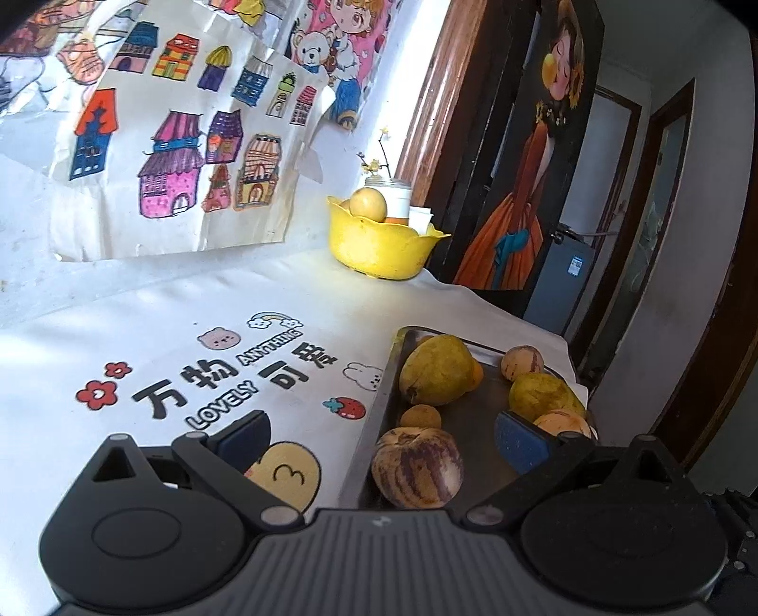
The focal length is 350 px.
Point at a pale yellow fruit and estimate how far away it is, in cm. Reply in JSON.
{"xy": [367, 202], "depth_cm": 48.5}
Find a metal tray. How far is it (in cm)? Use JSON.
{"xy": [469, 418], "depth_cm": 28.5}
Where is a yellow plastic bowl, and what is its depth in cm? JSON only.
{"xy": [374, 249], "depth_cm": 52.6}
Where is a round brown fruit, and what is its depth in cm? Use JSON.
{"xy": [417, 465], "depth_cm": 16.1}
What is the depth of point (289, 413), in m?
0.228
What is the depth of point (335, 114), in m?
0.496
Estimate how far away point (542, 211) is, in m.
1.230
